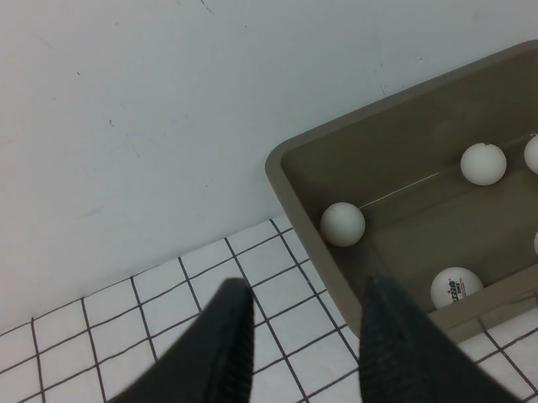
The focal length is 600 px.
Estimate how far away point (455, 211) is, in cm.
55.3
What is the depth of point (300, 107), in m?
0.532
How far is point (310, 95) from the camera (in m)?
0.529
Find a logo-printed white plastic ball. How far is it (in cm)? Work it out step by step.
Pixel: (455, 284)
Edge pixels: (431, 294), (474, 273)
Size in pixels = √((474 - 431)² + (294 - 273)²) = 48 px
True size ≈ 3.6 cm
Distance = focal length · true size / size in pixels = 600 · 3.6 / 48 = 45.0 cm
